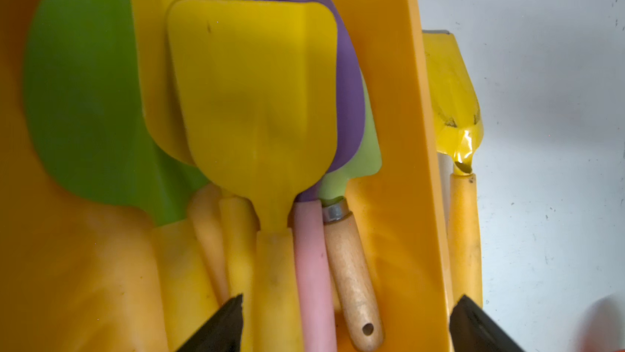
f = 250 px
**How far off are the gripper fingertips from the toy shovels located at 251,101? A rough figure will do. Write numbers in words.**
nine centimetres

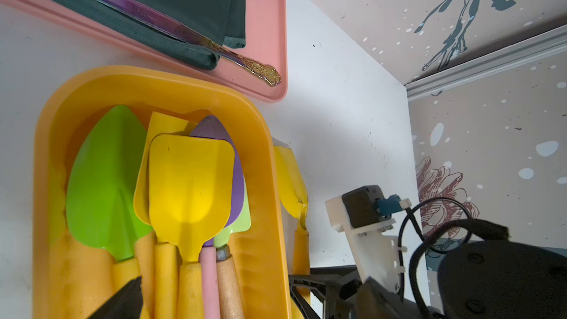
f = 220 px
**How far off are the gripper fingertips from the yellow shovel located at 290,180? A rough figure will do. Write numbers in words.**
nineteen centimetres

